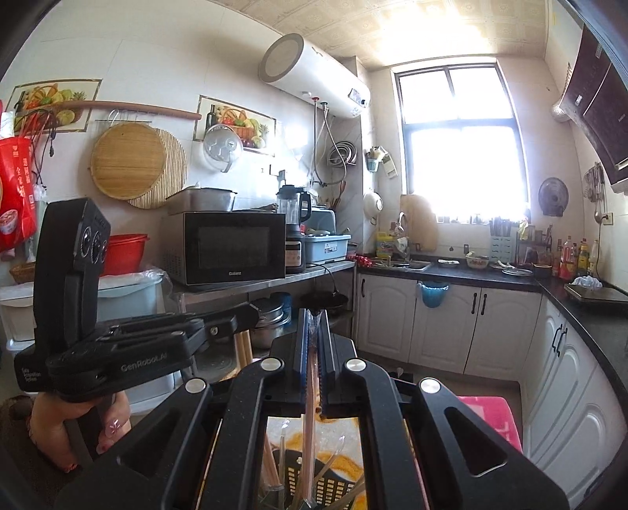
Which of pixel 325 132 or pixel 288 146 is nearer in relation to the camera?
pixel 288 146

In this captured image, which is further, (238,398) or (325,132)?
(325,132)

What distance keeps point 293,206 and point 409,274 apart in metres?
0.81

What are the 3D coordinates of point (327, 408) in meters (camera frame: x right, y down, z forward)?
(0.005, 0.048, 0.067)

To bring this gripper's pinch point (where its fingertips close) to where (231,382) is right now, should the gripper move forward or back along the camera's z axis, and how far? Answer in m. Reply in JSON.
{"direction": "back", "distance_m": 0.057}

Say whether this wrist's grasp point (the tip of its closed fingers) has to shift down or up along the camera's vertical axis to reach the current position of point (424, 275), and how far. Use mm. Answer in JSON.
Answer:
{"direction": "down", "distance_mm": 70}

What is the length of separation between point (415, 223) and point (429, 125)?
0.96 m

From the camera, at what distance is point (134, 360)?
0.257 feet

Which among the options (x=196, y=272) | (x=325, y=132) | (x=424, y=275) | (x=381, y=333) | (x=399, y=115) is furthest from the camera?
(x=399, y=115)

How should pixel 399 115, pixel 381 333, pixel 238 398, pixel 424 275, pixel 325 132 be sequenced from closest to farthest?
1. pixel 238 398
2. pixel 424 275
3. pixel 381 333
4. pixel 325 132
5. pixel 399 115

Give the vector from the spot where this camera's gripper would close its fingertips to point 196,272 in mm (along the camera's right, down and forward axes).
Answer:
(-409, 15, 653)

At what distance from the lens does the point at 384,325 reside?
1541 millimetres

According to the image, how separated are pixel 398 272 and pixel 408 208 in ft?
2.29

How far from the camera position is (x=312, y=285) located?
184.6 centimetres

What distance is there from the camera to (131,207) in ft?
2.74

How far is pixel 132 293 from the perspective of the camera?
603 millimetres

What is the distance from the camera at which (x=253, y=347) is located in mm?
1073

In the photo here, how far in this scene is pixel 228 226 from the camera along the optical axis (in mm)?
827

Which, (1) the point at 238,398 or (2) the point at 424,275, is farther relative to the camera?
(2) the point at 424,275

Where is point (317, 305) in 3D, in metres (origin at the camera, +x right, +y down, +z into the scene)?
(0.039, 0.296, 1.499)

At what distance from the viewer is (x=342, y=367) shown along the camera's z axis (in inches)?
3.10

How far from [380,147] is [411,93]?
0.79 m

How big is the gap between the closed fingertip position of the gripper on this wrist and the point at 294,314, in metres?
1.42

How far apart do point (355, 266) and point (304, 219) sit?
0.54m

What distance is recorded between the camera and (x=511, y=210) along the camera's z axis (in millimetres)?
1391

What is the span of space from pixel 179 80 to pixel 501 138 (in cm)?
236.3

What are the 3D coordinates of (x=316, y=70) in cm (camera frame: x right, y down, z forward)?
(3.1, -118.0, 117.8)
